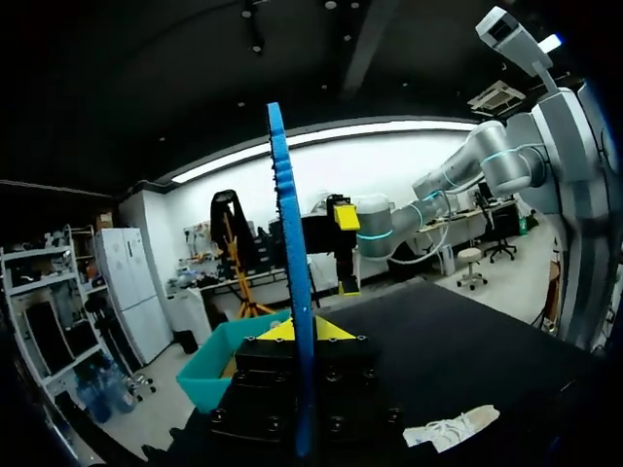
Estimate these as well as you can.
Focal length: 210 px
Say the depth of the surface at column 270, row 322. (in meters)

The surface at column 270, row 322 is at a depth of 0.711 meters.

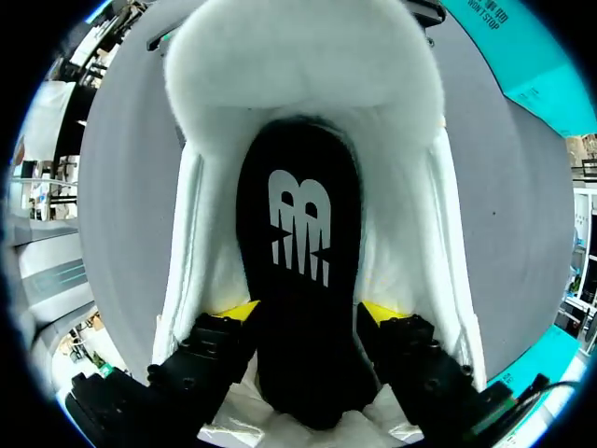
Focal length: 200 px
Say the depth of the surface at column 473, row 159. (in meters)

The surface at column 473, row 159 is at a depth of 0.114 meters.

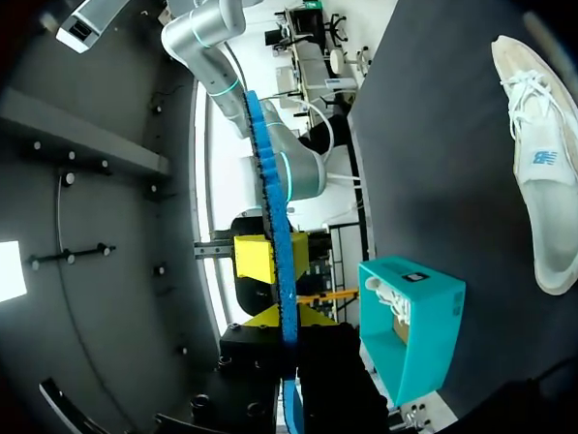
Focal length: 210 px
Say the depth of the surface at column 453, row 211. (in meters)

The surface at column 453, row 211 is at a depth of 0.314 meters.

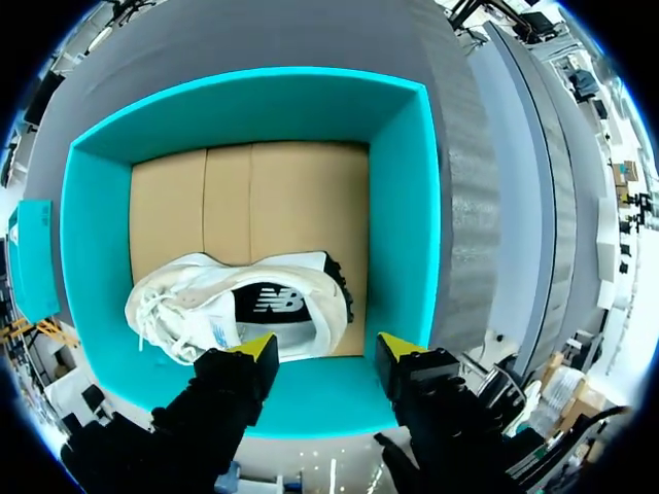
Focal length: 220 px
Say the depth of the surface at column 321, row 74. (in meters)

The surface at column 321, row 74 is at a depth of 0.112 meters.

